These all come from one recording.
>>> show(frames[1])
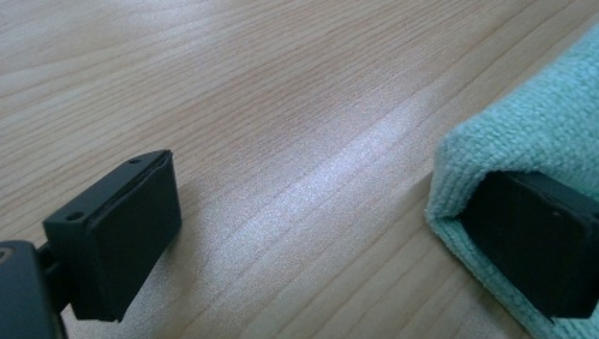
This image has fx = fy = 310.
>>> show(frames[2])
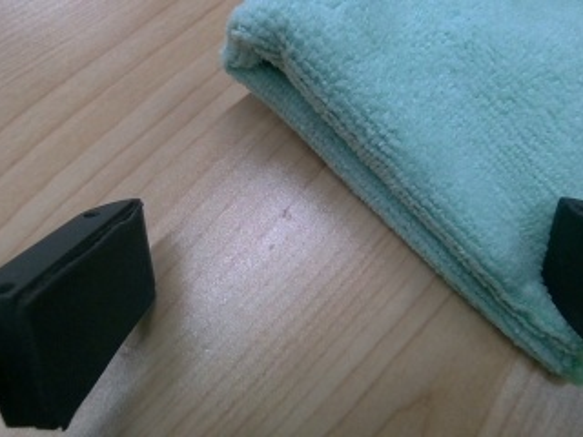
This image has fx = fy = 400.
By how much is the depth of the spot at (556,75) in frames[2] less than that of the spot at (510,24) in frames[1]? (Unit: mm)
48 millimeters.

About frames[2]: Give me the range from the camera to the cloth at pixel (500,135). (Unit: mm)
~85 millimeters.

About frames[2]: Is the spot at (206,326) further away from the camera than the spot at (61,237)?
Yes.

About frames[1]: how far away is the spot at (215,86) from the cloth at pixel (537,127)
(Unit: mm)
~104 millimeters.

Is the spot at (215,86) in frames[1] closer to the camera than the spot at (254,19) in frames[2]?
No.

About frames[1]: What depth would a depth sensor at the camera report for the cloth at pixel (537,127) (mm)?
~76 millimeters.

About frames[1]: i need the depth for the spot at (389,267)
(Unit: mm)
~93 millimeters.

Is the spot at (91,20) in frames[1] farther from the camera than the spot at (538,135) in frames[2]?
Yes.

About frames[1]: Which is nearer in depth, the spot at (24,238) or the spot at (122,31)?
The spot at (24,238).

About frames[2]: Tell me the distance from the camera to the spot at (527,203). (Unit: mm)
~83 millimeters.

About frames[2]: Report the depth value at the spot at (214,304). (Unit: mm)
~96 millimeters.

